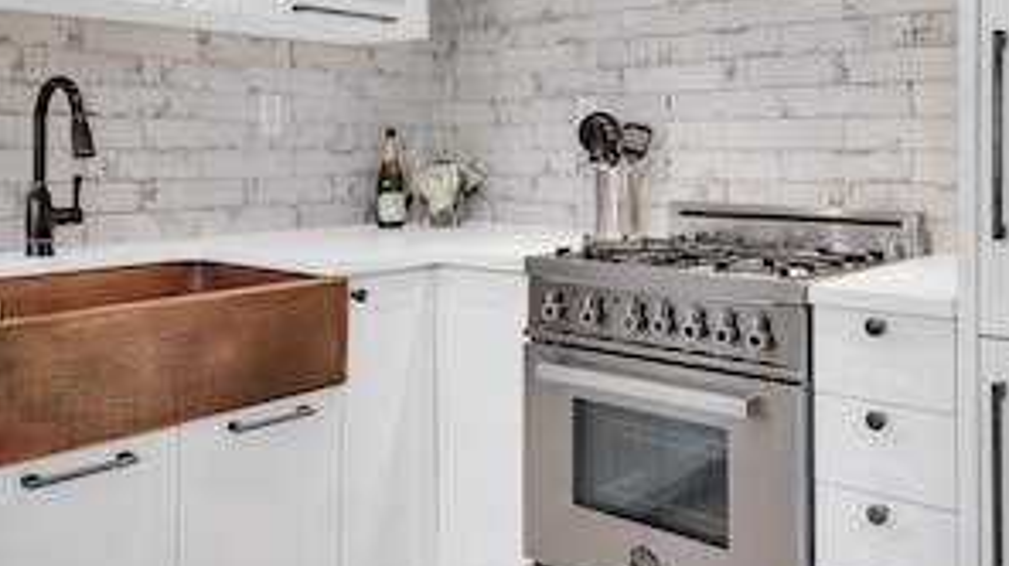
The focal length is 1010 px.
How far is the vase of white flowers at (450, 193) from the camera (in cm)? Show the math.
Edges: (412, 189), (480, 189)
True size ≈ 20.5 cm
Size in the image = 480 - 412 = 68 px
Depth = focal length * true size / size in the image = 1010 * 20.5 / 68 = 304.5 cm
